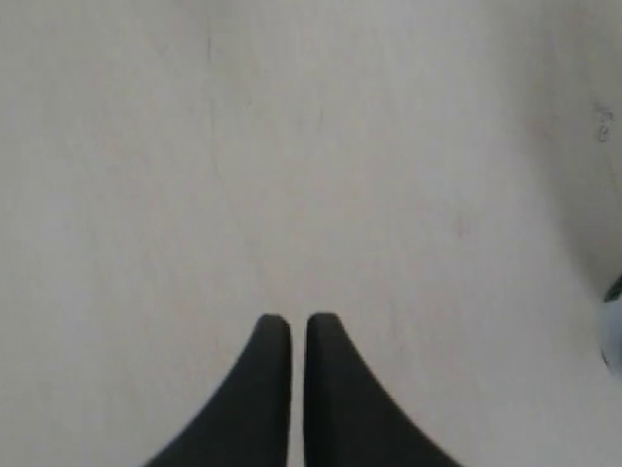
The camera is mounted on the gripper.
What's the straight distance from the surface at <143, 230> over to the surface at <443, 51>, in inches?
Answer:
About 3.4 in.
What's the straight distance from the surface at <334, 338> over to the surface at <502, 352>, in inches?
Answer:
About 2.5 in.
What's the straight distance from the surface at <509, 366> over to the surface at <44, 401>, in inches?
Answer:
About 4.6 in.
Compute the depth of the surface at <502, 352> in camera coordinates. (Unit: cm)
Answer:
I'd say 15.1 cm.
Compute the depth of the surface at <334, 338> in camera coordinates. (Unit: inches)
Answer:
Estimated at 4.2 in.
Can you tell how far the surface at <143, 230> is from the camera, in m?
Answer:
I'd estimate 0.159 m.
